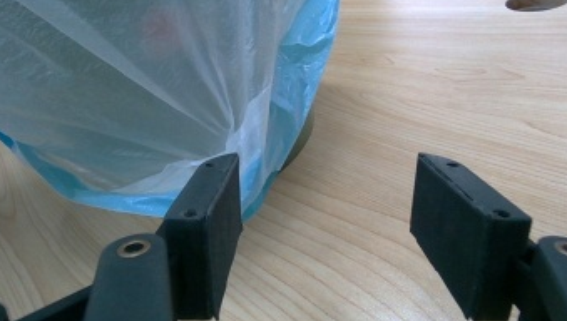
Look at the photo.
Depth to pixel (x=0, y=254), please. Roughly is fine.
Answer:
26cm.
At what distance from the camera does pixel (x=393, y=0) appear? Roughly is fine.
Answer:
42cm.
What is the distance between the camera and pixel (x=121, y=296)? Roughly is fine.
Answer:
6cm.
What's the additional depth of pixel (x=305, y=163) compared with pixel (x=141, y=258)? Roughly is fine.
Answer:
17cm.
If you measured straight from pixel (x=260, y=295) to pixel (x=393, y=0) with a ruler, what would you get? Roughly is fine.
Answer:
38cm.
